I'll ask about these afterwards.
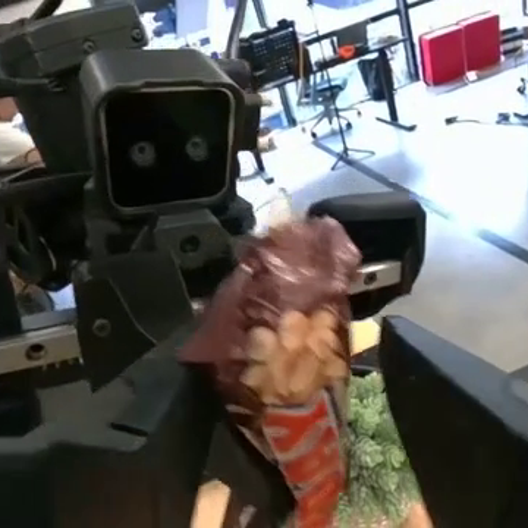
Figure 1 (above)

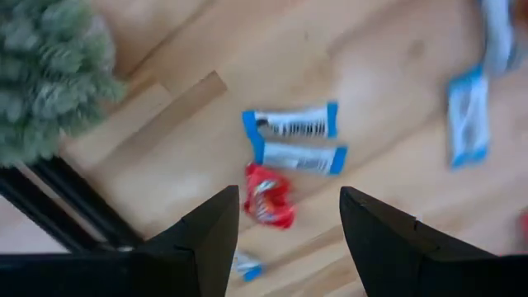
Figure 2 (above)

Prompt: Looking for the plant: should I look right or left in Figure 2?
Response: Left

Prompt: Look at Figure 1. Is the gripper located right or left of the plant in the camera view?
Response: Left

